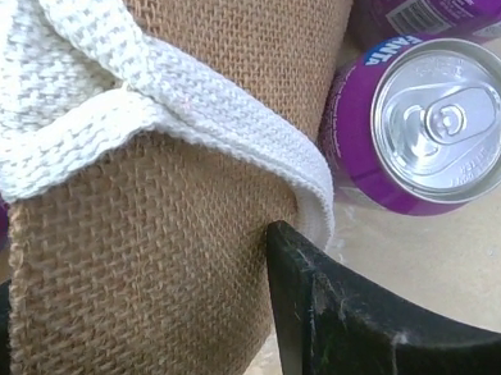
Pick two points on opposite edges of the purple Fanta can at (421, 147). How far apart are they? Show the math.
Real size ≈ 5.8 cm
Edges: (416, 214), (430, 39)
Size in pixels = √((430 - 416)² + (214 - 39)²) = 176 px
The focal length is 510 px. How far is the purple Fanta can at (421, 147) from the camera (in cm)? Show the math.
Depth = focal length × real size / size in pixels = 510 × 5.8 / 176 = 16.8 cm
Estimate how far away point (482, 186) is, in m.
0.166
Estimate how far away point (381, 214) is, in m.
0.277
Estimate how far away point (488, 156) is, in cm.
16.6
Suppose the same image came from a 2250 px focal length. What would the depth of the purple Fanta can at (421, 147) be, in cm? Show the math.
Depth = focal length × real size / size in pixels = 2250 × 5.8 / 176 = 74.1 cm
